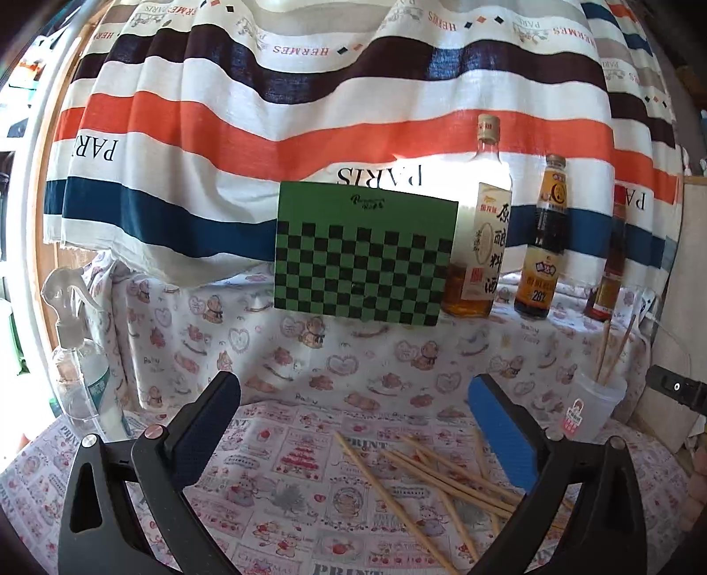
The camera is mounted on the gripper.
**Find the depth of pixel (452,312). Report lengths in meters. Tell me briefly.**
From the lens, pixel (452,312) is about 0.317 m away.

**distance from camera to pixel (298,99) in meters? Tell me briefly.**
The range from the camera to pixel (298,99) is 0.311 m.

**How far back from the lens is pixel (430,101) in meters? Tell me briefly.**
Measured from the camera, pixel (430,101) is 0.305 m away.

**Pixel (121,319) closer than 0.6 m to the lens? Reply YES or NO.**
YES.

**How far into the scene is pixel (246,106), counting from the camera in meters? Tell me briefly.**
The z-distance from the camera to pixel (246,106) is 0.284 m.

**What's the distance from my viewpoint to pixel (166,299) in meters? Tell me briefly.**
Judging by eye, pixel (166,299) is 0.312 m from the camera.

